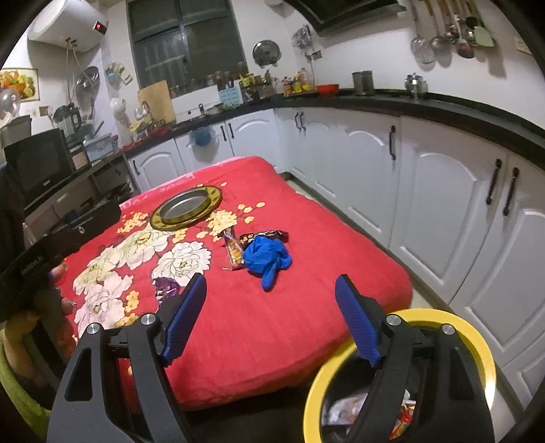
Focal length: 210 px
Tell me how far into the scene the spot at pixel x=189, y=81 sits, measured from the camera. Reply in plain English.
In this image, the depth of the spot at pixel x=189, y=81 is roughly 167.6 cm.
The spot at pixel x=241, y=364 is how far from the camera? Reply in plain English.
Looking through the camera, the spot at pixel x=241, y=364 is about 18.4 cm away.
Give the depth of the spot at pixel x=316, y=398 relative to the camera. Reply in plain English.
From the lens, the spot at pixel x=316, y=398 is about 17.4 cm away.
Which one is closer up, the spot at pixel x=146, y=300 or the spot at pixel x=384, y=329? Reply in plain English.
Between the spot at pixel x=146, y=300 and the spot at pixel x=384, y=329, the one more in the foreground is the spot at pixel x=384, y=329.
